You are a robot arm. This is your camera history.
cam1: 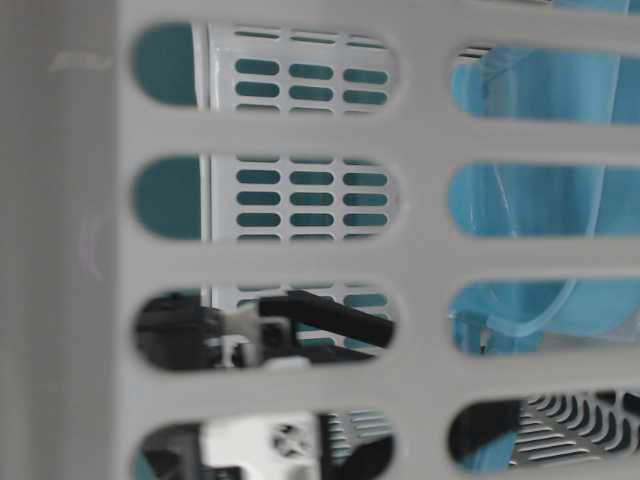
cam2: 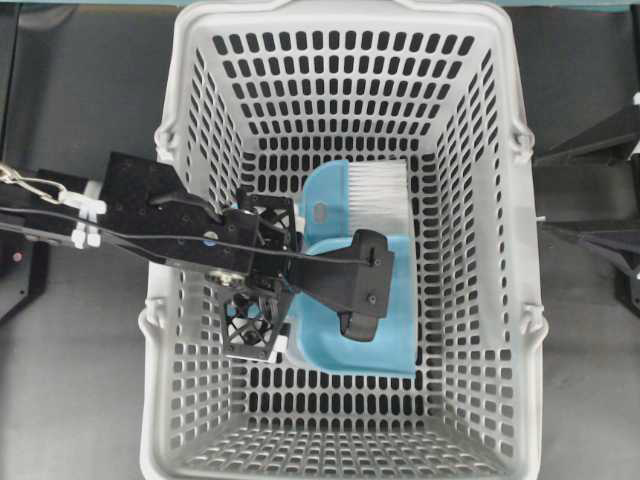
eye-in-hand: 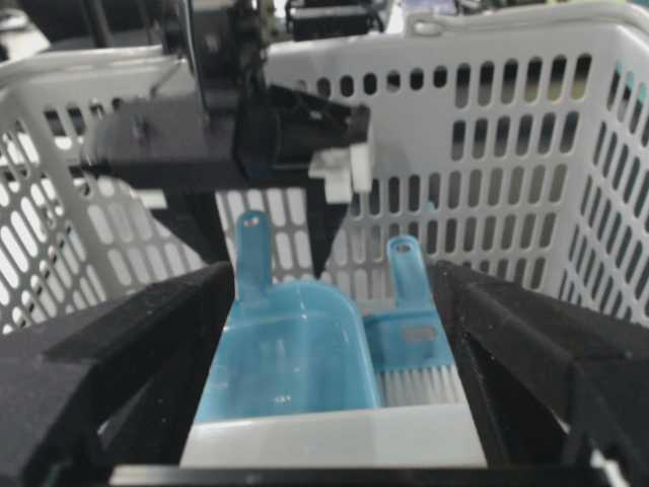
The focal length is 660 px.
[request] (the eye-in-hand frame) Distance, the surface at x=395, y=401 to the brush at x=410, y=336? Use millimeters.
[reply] 45 mm
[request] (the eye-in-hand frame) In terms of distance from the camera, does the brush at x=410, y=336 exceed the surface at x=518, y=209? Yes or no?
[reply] no
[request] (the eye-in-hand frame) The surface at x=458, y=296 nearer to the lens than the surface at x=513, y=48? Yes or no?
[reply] yes
